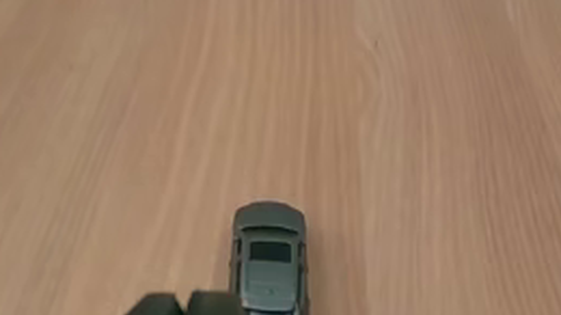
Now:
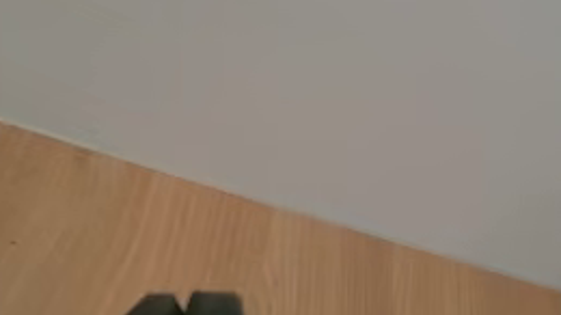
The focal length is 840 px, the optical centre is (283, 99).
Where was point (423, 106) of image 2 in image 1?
out of view
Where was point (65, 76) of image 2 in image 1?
out of view
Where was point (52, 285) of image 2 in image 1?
[125, 95]
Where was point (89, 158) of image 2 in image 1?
out of view
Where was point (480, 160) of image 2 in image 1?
out of view
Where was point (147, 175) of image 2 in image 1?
out of view
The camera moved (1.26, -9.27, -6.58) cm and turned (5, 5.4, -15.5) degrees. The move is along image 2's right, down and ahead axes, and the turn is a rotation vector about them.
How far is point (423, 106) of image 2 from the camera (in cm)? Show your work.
Match in image 1: out of view, so can't triangulate
Depth by eye ≈ 51.5 cm
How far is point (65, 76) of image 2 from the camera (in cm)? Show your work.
Match in image 1: out of view, so can't triangulate
Depth by eye ≈ 53.1 cm
